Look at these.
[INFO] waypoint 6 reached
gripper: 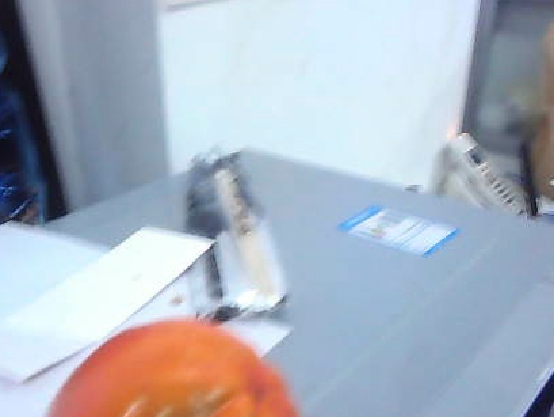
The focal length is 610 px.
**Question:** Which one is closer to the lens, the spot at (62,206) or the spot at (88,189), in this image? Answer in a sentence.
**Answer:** Of the spot at (62,206) and the spot at (88,189), the one in front from the camera's view is the spot at (62,206).

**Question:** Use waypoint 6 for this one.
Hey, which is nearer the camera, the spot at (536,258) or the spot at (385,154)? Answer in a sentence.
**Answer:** From the camera's viewpoint, the closer of the spot at (536,258) and the spot at (385,154) is the spot at (536,258).

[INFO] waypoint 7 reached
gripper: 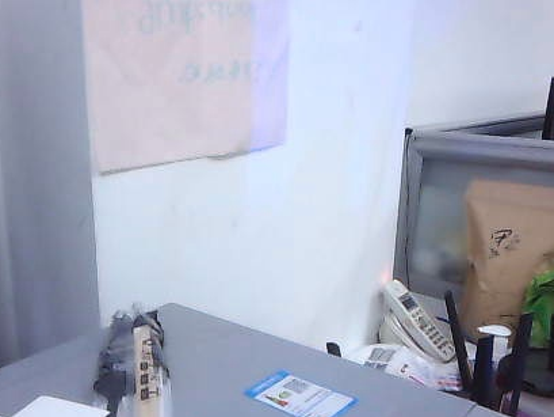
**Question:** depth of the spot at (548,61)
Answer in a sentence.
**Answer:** In this image, the depth of the spot at (548,61) is roughly 186.2 cm.

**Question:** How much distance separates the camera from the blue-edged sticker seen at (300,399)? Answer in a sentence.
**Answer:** The camera is separated from the blue-edged sticker seen at (300,399) by 40.8 cm.

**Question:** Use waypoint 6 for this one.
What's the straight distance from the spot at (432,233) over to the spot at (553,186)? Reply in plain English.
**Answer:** Straight-line distance, the spot at (432,233) to the spot at (553,186): 60.4 cm.

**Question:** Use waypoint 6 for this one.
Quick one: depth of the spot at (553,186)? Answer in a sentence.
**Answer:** The z-distance from the camera to the spot at (553,186) is 92.6 cm.

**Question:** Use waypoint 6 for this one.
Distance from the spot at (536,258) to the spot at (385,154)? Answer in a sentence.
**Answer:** A string stretched from the spot at (385,154) to the spot at (536,258) would measure 54.9 cm.

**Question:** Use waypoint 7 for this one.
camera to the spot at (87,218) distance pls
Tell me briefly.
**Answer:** The spot at (87,218) is at a depth of 60.3 cm.

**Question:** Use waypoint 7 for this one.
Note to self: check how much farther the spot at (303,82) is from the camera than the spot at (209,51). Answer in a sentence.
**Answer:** The depth gap between the spot at (209,51) and the farther spot at (303,82) is 13.5 cm.

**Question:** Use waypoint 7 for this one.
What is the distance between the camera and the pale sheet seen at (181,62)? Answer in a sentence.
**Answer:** The z-distance from the camera to the pale sheet seen at (181,62) is 65.1 cm.

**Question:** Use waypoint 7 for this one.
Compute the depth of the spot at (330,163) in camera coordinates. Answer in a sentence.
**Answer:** The estimated depth of the spot at (330,163) from the camera is 88.8 cm.

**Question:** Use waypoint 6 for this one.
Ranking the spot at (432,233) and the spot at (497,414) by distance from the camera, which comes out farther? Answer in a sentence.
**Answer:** For the spot at (432,233) versus the spot at (497,414), the deeper object is the spot at (432,233).

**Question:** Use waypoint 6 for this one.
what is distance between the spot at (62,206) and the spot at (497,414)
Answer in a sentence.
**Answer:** The estimated distance from the spot at (497,414) to the spot at (62,206) is 44.0 cm.

